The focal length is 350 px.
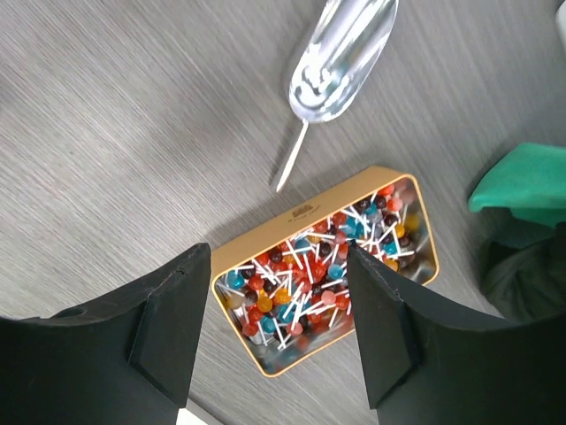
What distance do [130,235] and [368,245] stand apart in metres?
0.210

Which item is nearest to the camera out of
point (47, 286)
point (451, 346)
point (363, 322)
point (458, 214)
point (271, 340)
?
point (451, 346)

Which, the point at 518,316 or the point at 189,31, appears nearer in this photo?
the point at 189,31

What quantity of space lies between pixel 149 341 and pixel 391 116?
301 mm

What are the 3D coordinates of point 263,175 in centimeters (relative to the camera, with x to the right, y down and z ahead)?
(-1.8, -3.2, 30.2)

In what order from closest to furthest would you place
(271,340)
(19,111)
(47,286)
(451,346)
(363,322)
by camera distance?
(451,346) < (363,322) < (19,111) < (47,286) < (271,340)

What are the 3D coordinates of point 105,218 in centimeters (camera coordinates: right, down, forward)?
(-14.1, 0.5, 27.1)

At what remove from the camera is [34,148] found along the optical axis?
0.802 feet

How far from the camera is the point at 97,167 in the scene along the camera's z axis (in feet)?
0.854

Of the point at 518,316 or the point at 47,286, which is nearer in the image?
the point at 47,286

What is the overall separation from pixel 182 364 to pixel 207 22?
0.242 metres

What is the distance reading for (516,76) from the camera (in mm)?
356

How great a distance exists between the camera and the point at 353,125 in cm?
31.5

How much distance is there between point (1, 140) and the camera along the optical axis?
23.7 cm

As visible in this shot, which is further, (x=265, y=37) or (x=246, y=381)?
(x=246, y=381)

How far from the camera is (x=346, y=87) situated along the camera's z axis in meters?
0.280

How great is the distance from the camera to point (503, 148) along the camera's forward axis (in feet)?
1.233

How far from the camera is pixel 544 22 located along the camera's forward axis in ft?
1.143

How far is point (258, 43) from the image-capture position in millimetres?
272

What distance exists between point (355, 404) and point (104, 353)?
415 mm

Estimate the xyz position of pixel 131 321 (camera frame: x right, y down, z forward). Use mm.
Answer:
(-34, 24, 76)

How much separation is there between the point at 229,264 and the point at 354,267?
0.150 metres

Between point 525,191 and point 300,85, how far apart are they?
22.4cm
